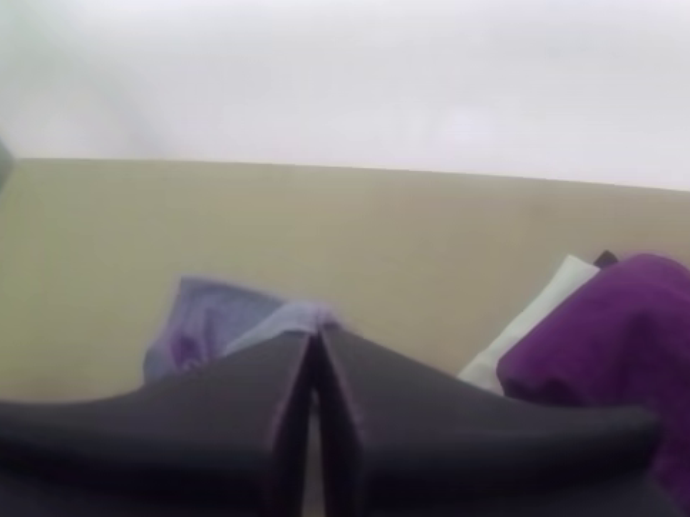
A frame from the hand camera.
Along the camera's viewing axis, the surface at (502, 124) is 597 mm out.
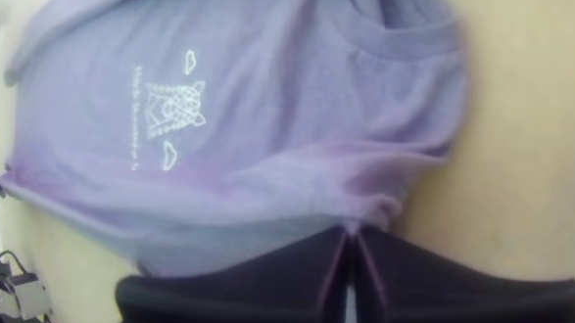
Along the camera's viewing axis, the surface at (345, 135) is 156 mm out.
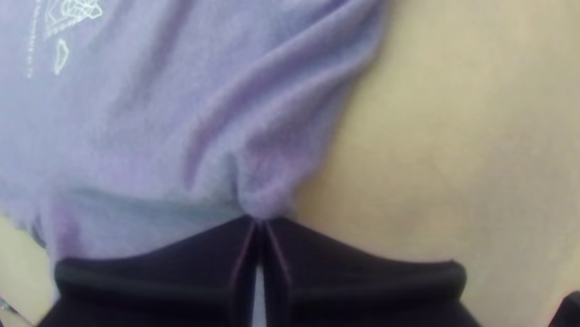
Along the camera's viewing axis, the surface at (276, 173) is 113 mm out.
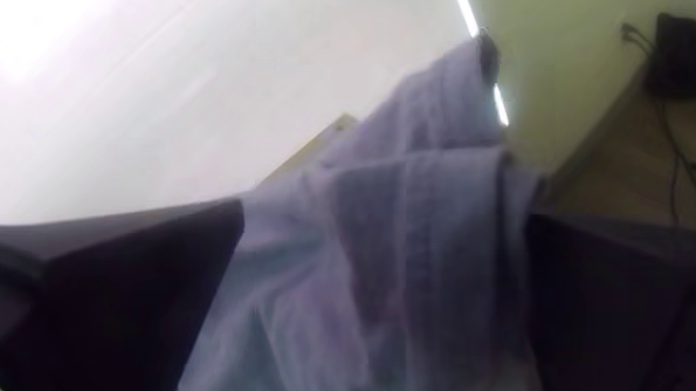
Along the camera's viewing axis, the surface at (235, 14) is 481 mm out.
